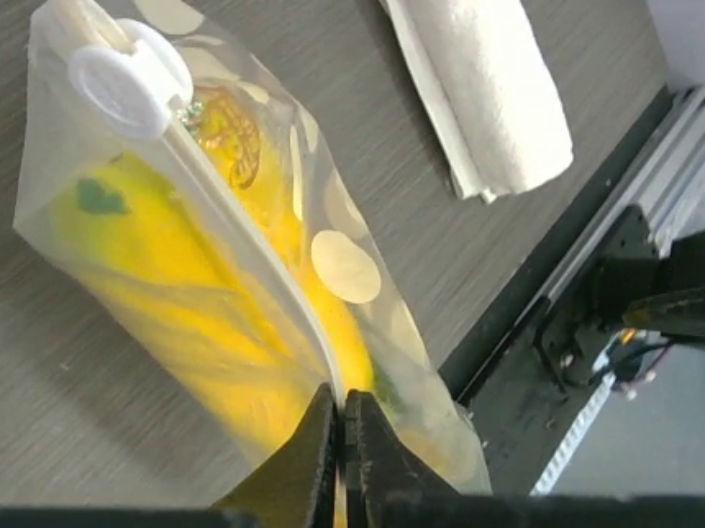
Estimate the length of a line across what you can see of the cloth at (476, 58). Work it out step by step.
Actual size ≈ 8.4 cm
Endpoints: (414, 84), (533, 36)
Size in the image = √((533 - 414)² + (84 - 36)²) = 128 px
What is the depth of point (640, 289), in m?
0.526
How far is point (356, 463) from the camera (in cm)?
9.6
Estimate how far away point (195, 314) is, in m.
0.178
